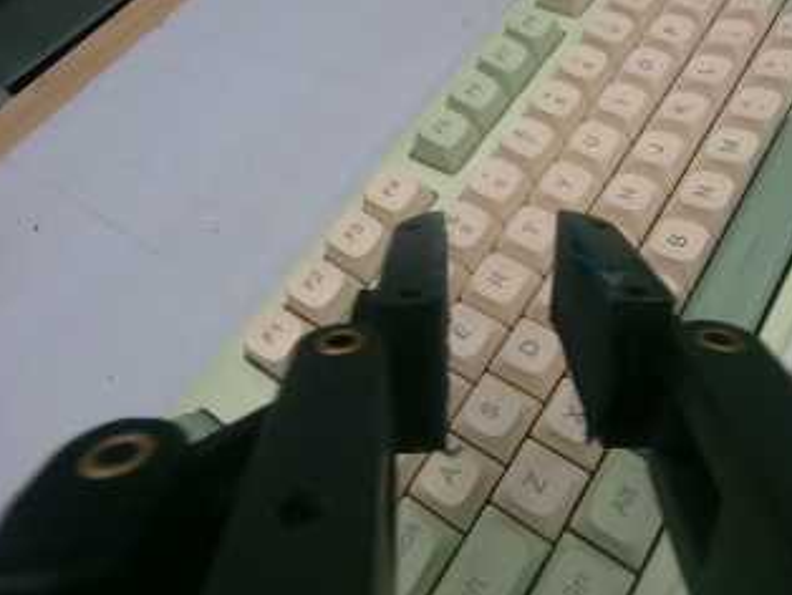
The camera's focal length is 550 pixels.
Query: From where this photo was taken, how far away is the letter keys in m? A rough figure will do.
Result: 0.15 m
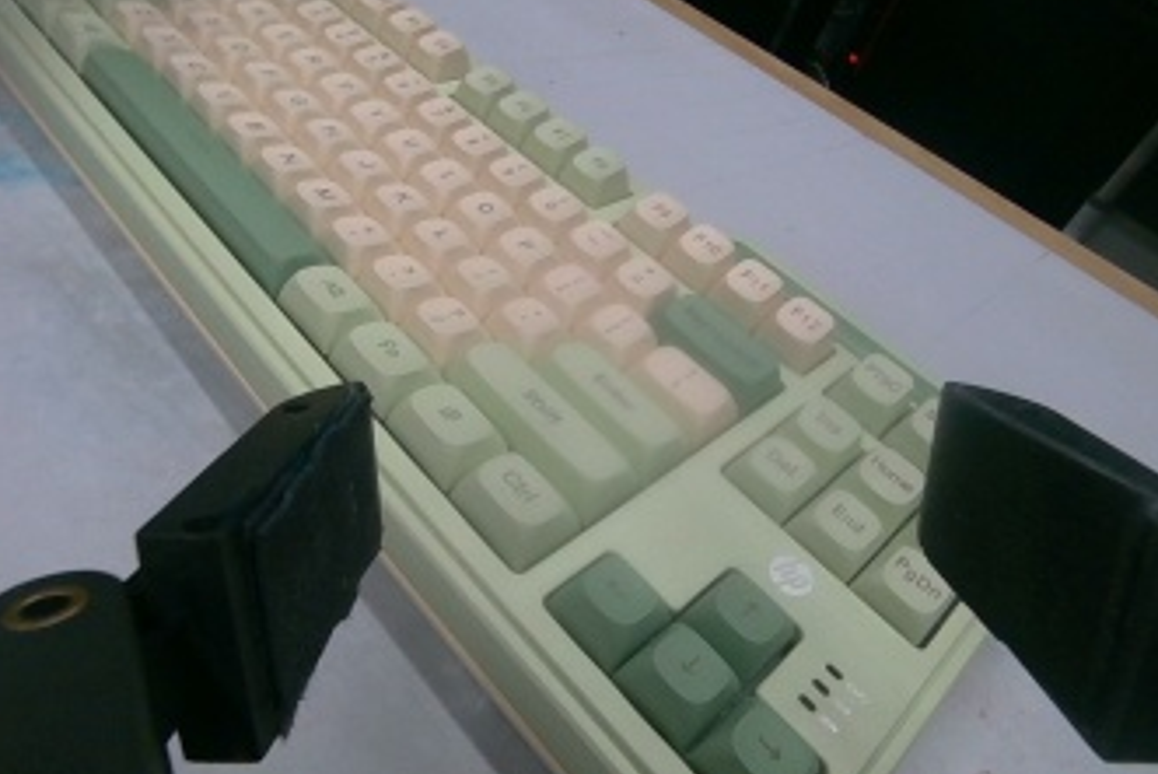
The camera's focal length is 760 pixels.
Query: From where this photo was taken, how far away is the arrow keys in m? A rough figure will do.
Result: 0.14 m
